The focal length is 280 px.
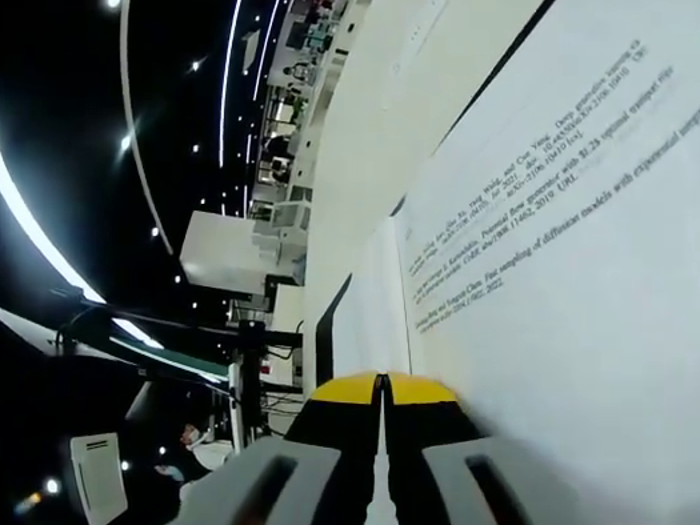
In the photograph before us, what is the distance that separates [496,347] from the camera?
0.072 metres

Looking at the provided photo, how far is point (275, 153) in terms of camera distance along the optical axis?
4560 mm

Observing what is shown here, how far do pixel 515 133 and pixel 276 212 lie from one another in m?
3.303

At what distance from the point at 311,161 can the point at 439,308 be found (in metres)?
2.628

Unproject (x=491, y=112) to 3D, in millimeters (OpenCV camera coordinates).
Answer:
(51, -56, 84)

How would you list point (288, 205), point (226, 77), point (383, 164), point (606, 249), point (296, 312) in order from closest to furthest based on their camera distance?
1. point (606, 249)
2. point (383, 164)
3. point (296, 312)
4. point (288, 205)
5. point (226, 77)

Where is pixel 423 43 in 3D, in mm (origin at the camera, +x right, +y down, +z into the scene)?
(55, -178, 172)

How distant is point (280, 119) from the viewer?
191.48 inches

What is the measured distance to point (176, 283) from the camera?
4268 millimetres

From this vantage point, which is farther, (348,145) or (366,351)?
(348,145)

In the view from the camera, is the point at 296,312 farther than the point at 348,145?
Yes

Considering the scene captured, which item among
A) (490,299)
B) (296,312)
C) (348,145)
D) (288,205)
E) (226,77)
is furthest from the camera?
(226,77)

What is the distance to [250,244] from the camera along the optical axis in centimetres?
431.7

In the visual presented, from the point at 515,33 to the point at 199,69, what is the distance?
490.9cm

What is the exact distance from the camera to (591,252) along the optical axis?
46 mm

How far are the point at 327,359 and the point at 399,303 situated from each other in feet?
0.700

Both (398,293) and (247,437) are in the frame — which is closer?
(398,293)

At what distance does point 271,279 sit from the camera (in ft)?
14.581

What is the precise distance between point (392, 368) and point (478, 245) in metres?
0.081

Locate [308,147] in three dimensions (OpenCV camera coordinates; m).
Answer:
(-0.389, -1.036, 2.382)

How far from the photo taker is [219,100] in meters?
4.131

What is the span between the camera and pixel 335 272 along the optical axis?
0.338 metres
